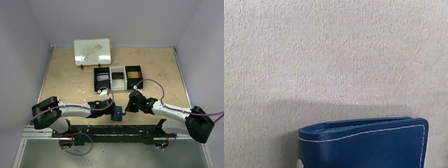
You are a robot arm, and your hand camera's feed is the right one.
How far is point (x=413, y=145) located from the card holder located at (x=364, y=154)?
1. 5 centimetres 2. 3 centimetres
2. 3 centimetres
What's the depth to the card holder located at (x=364, y=154)?
1. 14 centimetres 2. 5 centimetres 3. 8 centimetres 4. 25 centimetres
1. 14 centimetres
Which is nearer in depth, point (x=230, y=147) or point (x=413, y=145)?
1. point (x=413, y=145) 2. point (x=230, y=147)
2. point (x=230, y=147)
Estimate the distance from the camera to point (x=440, y=26).
1. 28 centimetres 2. 18 centimetres
2. 18 centimetres
